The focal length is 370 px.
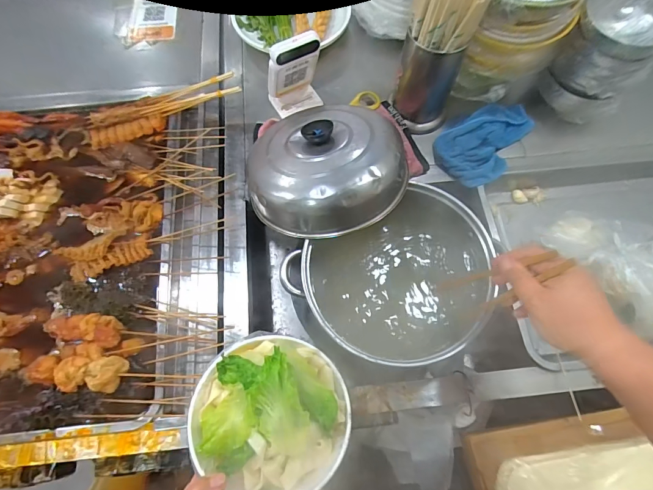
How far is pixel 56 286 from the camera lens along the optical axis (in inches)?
23.02

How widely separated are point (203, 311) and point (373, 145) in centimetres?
35.7

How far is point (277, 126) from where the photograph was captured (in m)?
0.60

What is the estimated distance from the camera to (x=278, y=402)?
0.41m

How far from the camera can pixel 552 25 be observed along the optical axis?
22.16 inches

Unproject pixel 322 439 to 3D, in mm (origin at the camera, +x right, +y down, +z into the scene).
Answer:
(-4, 226, 431)

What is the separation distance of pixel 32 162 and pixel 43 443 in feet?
1.58

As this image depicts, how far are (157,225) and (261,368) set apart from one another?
1.096ft

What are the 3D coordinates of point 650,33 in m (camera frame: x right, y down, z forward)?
(0.511, -0.334, 0.586)

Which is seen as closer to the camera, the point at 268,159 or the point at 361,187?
the point at 361,187

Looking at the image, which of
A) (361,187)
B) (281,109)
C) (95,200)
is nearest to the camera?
(361,187)

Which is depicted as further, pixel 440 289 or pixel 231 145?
pixel 231 145

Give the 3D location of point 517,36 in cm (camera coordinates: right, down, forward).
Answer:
(29.3, -31.9, 56.9)

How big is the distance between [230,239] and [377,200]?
0.26m

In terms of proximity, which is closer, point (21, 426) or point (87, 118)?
point (21, 426)

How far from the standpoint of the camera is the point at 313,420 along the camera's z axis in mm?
426

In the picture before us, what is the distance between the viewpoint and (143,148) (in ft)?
2.24

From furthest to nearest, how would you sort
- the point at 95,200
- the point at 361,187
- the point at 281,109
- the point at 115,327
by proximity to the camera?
the point at 281,109
the point at 95,200
the point at 115,327
the point at 361,187

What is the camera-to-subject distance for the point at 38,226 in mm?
633

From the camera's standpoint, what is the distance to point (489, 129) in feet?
2.13

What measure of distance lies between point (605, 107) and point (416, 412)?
62.3cm

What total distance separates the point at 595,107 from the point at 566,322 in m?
0.51

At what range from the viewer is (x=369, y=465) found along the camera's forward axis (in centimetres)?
112.0
